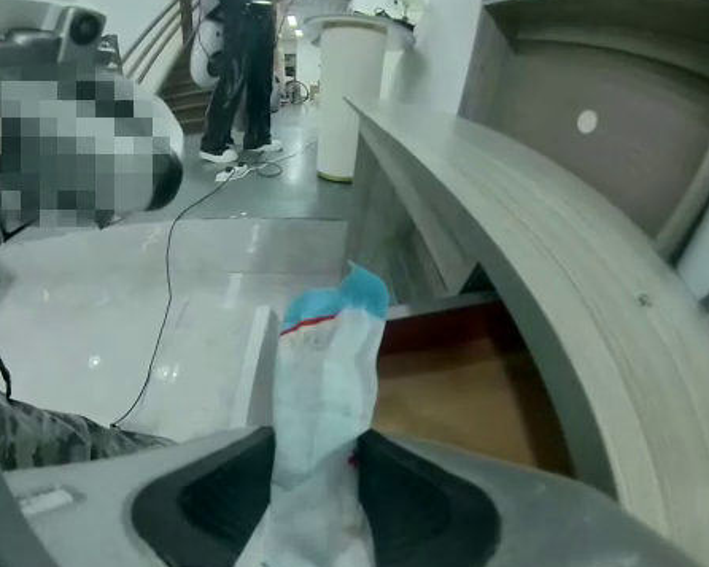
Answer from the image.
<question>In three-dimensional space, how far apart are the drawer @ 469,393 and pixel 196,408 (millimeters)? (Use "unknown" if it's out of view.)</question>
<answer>772 millimeters.</answer>
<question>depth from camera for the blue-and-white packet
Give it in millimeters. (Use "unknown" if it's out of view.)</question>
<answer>90 millimeters.</answer>
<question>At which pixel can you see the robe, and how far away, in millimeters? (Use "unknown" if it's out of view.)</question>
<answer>unknown</answer>
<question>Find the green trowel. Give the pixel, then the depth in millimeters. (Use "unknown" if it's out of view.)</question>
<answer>unknown</answer>
